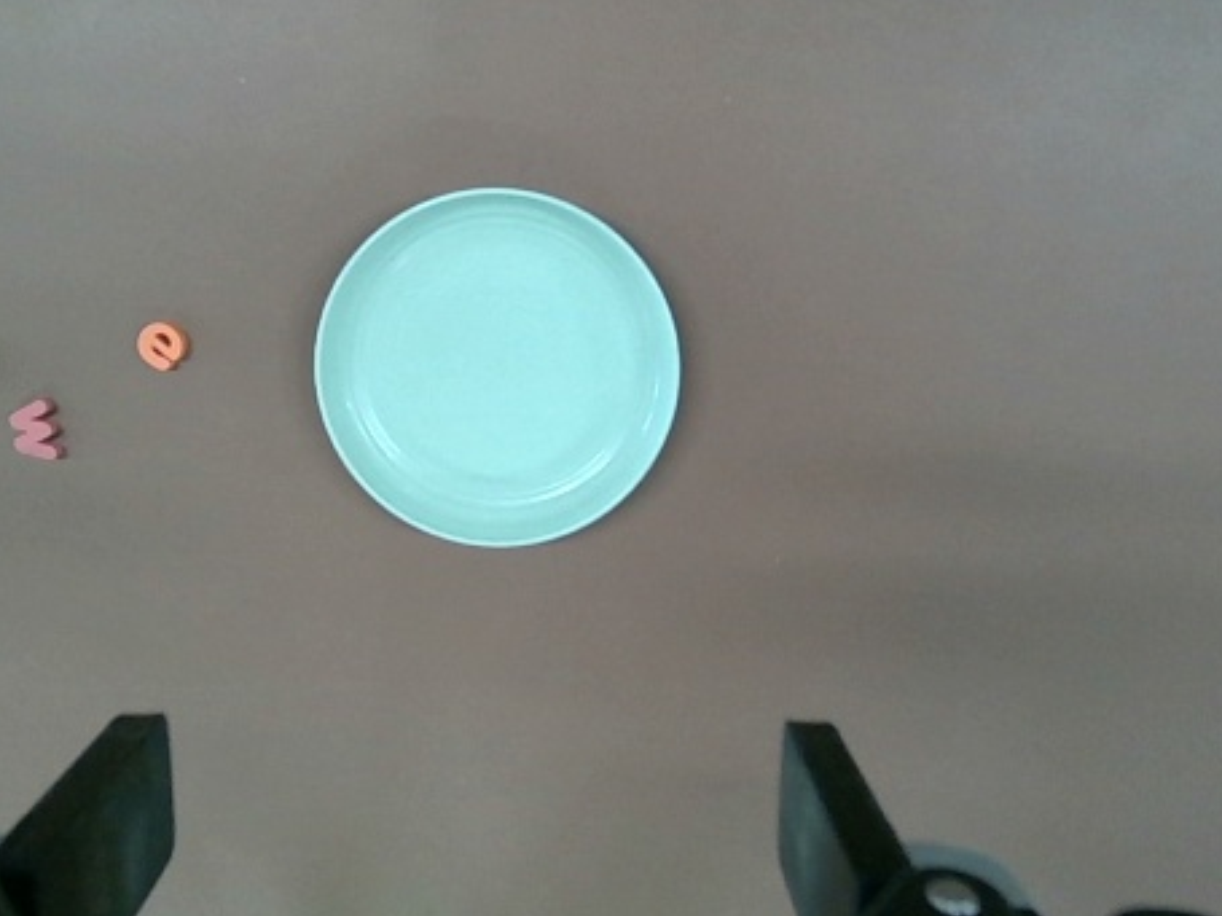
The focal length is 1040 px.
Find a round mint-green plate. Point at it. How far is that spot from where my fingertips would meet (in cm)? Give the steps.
Where the fingertips would meet: pixel (486, 745), depth ≈ 16.4 cm
Round mint-green plate: pixel (498, 342), depth ≈ 58.2 cm
Ahead = object depth - fingertip depth = 58.2 - 16.4 = 41.8 cm
Right of the fingertips ≈ -2.1 cm
Down from the fingertips ≈ -7.3 cm
Straight-line distance = √(ahead² + right² + down²) = √(41.8² + (-2.1)² + (-7.3)²) = 42.5 cm
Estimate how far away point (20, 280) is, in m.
0.59
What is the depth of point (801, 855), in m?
0.13
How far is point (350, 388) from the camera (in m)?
0.58
